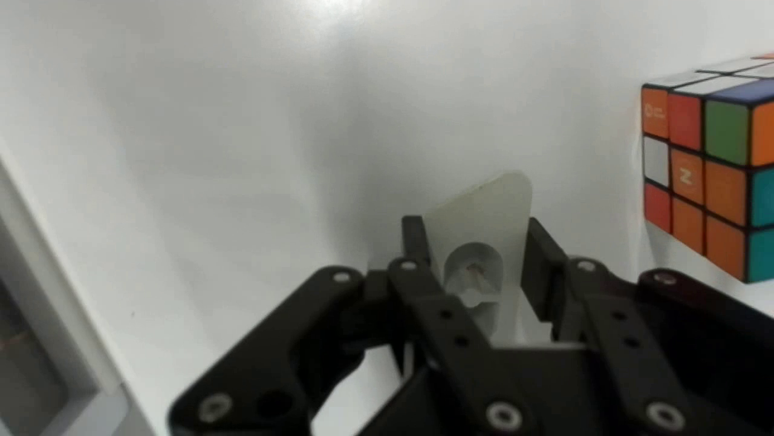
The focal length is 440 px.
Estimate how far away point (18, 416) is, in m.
0.186
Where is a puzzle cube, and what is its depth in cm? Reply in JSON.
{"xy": [708, 106], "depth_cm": 13.2}
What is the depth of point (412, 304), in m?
0.100
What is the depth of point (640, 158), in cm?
17.9
